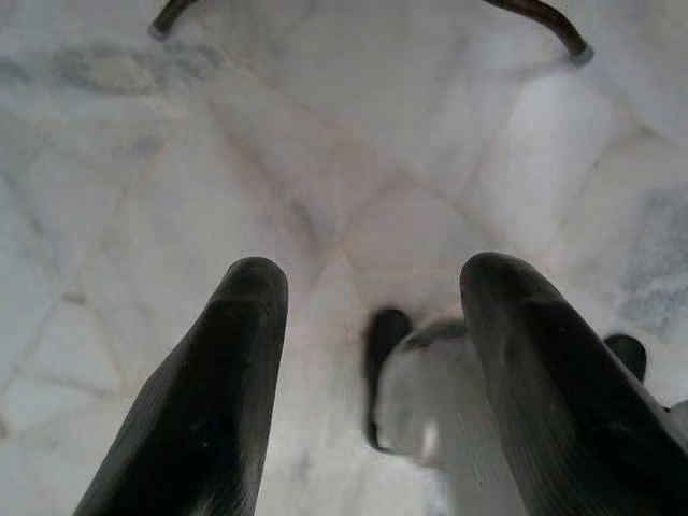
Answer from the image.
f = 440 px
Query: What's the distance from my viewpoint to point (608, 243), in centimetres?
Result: 61.1 centimetres
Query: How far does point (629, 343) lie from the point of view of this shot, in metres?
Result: 0.601 metres
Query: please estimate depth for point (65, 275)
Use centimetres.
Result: 64.5 centimetres
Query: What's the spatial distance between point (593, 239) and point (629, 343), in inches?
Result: 5.9 inches
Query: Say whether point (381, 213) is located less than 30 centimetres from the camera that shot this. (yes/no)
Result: no
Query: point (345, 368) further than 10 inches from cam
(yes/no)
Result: yes
